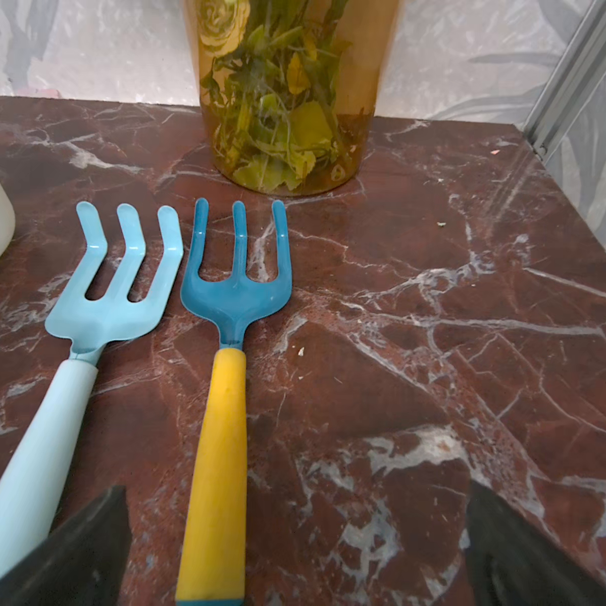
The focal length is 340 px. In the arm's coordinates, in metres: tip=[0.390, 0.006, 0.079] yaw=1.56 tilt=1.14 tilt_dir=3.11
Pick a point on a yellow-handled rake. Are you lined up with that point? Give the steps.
Yellow-handled rake: pixel (219, 430)
Where the gripper would land if lowered vertically: (287, 536)
Error right in the picture ≈ -0.032 m
Error up in the picture ≈ 0.036 m
Picture right, in the arm's axes = (cos(yaw), sin(yaw)) = (cos(1.56), sin(1.56)) = (0.011, 1.000)
Picture up, in the arm's axes = (-sin(yaw), cos(yaw)) = (-1.000, 0.011)
Move = error right × picture right + error up × picture up = -0.032 × (0.011, 1.000) + 0.036 × (-1.000, 0.011) = (-0.036, -0.032) m
New position = tip + move = (0.390, 0.006) + (-0.036, -0.032) = (0.354, -0.026) m
Distance to move = √((-0.036)² + (-0.032)²) = 0.048 m
Lined up (within 0.02 m)? 0.048 ≥ 0.02, so no
